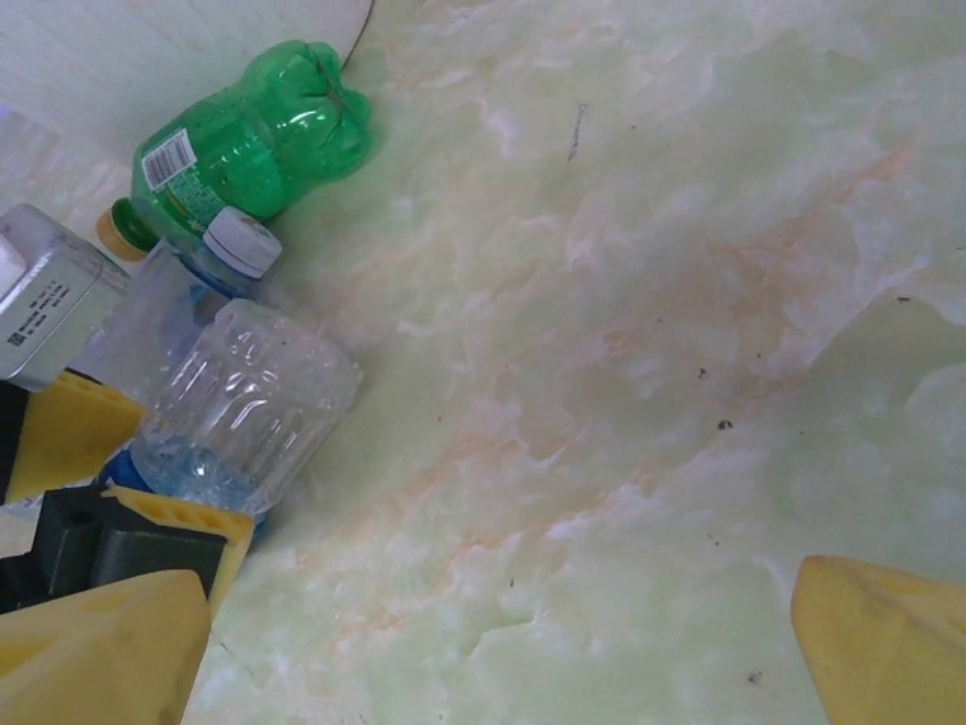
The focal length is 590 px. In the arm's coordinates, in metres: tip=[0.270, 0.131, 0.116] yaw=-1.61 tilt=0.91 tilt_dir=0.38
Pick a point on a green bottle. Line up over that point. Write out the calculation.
Green bottle: at (249, 144)
Going straight down, the gripper lands at: (658, 589)
Error right in the image ≈ -0.145 m
Error up in the image ≈ 0.190 m
Image right, in the arm's axes = (cos(yaw), sin(yaw)) = (cos(-1.61), sin(-1.61)) = (-0.039, -0.999)
Image up, in the arm's axes = (-sin(yaw), cos(yaw)) = (0.999, -0.039)
Move = error right · image right + error up · image up = -0.145 · (-0.039, -0.999) + 0.190 · (0.999, -0.039) = (0.195, 0.137) m
New position = tip + move = (0.270, 0.131) + (0.195, 0.137) = (0.465, 0.268) m
Length of the move = √(0.195² + 0.137²) = 0.238 m
Lined up before moving (within 0.02 m)? 0.238 ≥ 0.02, so no
